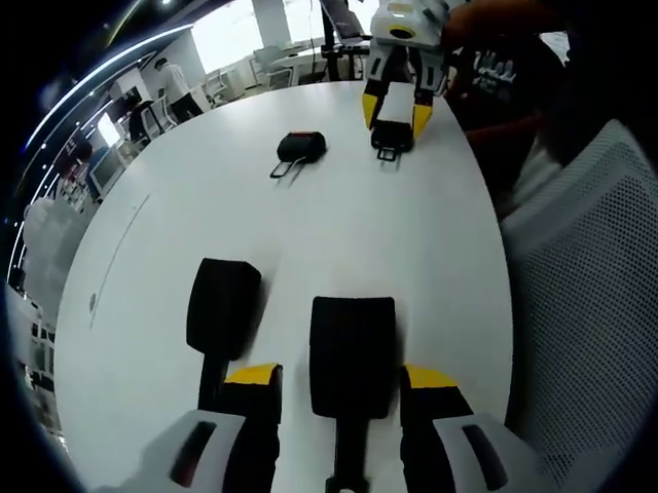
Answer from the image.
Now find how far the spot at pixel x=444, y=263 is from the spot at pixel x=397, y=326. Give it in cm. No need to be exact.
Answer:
Approximately 6 cm
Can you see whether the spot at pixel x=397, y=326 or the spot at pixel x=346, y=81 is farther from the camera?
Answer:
The spot at pixel x=346, y=81
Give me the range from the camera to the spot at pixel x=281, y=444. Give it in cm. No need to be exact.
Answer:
Approximately 11 cm
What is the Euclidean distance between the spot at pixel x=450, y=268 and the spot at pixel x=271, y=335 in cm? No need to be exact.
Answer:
Approximately 15 cm
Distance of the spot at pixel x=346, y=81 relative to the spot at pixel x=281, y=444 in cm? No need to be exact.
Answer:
Approximately 69 cm
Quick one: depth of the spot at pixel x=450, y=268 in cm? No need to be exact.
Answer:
Approximately 16 cm
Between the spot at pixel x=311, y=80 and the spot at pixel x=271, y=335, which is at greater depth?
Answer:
The spot at pixel x=311, y=80
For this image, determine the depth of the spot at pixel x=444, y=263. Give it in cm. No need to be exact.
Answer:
Approximately 16 cm
